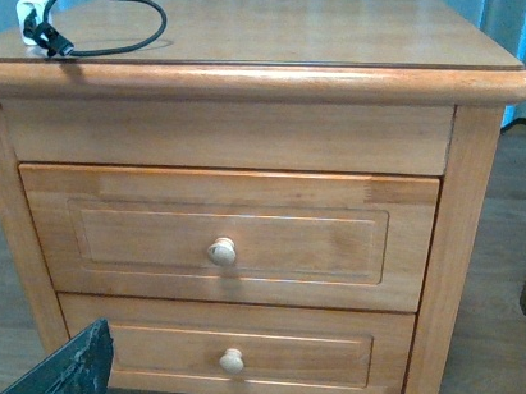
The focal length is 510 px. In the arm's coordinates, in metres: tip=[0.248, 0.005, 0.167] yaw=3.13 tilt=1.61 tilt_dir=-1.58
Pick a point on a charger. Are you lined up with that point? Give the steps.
Charger: at (32, 14)
Spot straight below the gripper: below the image
Error right in the image ≈ -0.198 m
Error up in the image ≈ 0.353 m
Image right, in the arm's axes = (cos(yaw), sin(yaw)) = (cos(3.13), sin(3.13)) = (-1.000, 0.012)
Image up, in the arm's axes = (-sin(yaw), cos(yaw)) = (-0.012, -1.000)
Move = error right × image right + error up × image up = -0.198 × (-1.000, 0.012) + 0.353 × (-0.012, -1.000) = (0.194, -0.355) m
Goal = tip + move = (0.248, 0.005) + (0.194, -0.355) = (0.442, -0.350) m
Length of the move = √(0.194² + (-0.355)²) = 0.405 m
Lined up (within 0.02 m)? 0.405 ≥ 0.02, so no
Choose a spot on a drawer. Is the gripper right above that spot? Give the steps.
Drawer: at (227, 238)
Spot straight below the gripper: below the image
Error right in the image ≈ -0.055 m
Error up in the image ≈ 0.335 m
Image right, in the arm's axes = (cos(yaw), sin(yaw)) = (cos(3.13), sin(3.13)) = (-1.000, 0.012)
Image up, in the arm's axes = (-sin(yaw), cos(yaw)) = (-0.012, -1.000)
Move = error right × image right + error up × image up = -0.055 × (-1.000, 0.012) + 0.335 × (-0.012, -1.000) = (0.051, -0.336) m
Goal = tip + move = (0.248, 0.005) + (0.051, -0.336) = (0.299, -0.331) m
Length of the move = √(0.051² + (-0.336)²) = 0.340 m
Lined up (within 0.02 m)? 0.340 ≥ 0.02, so no
